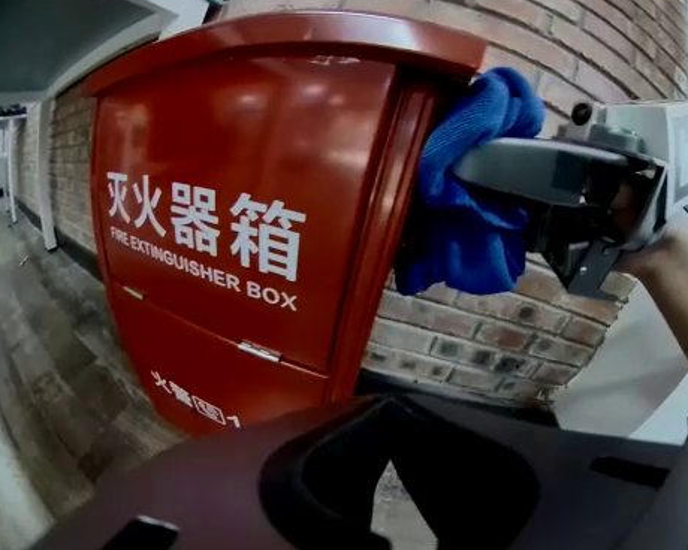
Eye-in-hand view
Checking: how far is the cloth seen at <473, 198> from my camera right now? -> about 9.8 cm
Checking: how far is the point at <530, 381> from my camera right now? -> about 36.5 cm
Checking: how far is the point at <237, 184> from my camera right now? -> about 12.3 cm
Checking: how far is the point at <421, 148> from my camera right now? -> about 9.7 cm
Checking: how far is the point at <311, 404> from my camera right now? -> about 19.1 cm
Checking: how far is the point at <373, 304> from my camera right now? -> about 13.6 cm
